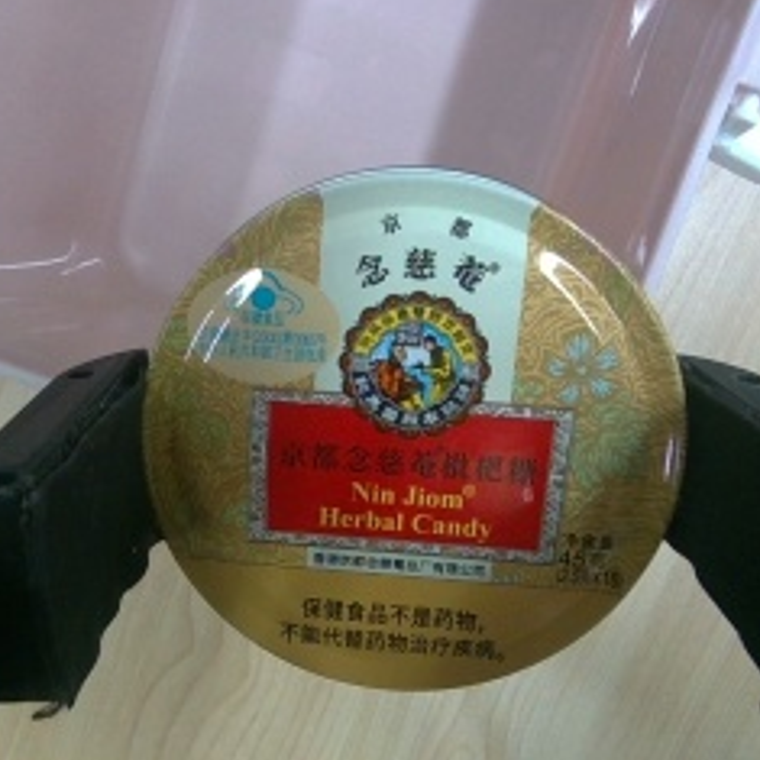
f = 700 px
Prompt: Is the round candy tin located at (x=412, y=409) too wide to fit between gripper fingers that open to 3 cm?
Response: yes

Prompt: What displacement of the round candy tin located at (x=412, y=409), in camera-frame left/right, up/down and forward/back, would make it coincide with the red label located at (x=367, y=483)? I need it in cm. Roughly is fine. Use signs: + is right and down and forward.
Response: [-1, 1, 0]

